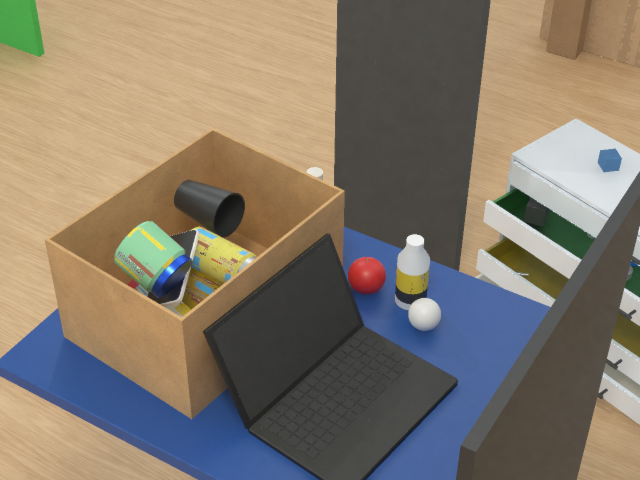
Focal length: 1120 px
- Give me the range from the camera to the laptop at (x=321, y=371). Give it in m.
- Roughly 1.86m
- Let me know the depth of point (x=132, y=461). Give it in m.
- Roughly 2.76m
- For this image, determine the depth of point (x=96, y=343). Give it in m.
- Roughly 1.87m
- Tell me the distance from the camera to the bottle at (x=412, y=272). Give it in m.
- Roughly 1.93m
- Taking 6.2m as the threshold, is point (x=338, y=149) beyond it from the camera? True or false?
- False
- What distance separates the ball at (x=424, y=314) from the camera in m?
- Roughly 1.91m
